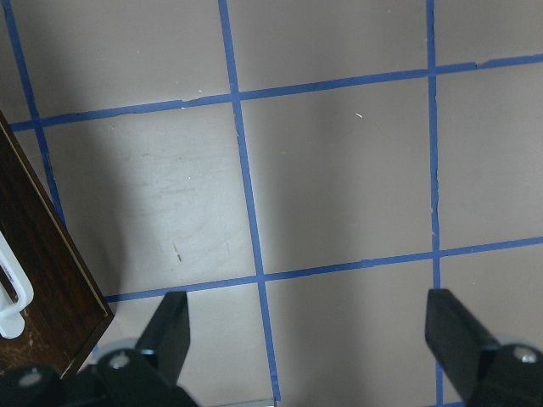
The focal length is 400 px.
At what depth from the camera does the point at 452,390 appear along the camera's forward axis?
1.929 feet

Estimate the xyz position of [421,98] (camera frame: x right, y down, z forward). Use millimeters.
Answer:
(174, -126, 485)

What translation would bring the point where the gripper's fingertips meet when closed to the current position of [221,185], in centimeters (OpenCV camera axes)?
(-8.2, -6.0, 33.8)

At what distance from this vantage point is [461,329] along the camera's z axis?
0.117 metres

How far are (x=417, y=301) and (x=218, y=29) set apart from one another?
43.6cm

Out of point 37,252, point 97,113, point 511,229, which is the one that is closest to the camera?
point 37,252

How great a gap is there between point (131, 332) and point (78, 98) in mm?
309

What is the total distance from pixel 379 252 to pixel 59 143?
0.423m

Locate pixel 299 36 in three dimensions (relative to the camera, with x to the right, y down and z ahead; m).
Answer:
(0.024, -0.193, 0.460)

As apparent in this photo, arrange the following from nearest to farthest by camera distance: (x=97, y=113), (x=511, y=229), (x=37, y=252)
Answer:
1. (x=37, y=252)
2. (x=97, y=113)
3. (x=511, y=229)

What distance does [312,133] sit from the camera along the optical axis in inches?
19.19

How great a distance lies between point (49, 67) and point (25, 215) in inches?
6.74

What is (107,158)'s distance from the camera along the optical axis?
0.481 metres

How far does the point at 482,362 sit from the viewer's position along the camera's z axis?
0.108m

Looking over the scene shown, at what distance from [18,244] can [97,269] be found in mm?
119

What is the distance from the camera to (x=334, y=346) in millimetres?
560

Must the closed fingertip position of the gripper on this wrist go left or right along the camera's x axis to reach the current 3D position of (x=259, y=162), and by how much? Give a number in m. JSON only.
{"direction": "left", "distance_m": 0.035}

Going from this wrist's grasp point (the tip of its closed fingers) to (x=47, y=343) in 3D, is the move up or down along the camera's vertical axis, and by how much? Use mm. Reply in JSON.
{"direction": "down", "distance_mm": 102}

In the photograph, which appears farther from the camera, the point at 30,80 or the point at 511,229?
the point at 511,229

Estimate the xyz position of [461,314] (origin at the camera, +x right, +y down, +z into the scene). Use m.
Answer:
(0.057, 0.035, 0.124)

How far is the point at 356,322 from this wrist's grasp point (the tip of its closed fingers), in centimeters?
42.6

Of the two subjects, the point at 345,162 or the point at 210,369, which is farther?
the point at 210,369

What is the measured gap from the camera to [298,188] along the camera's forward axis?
503 millimetres

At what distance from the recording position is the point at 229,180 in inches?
19.50

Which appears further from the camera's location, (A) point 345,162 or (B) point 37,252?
(A) point 345,162

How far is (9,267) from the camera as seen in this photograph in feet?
1.119

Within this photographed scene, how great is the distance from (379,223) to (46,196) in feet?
1.368
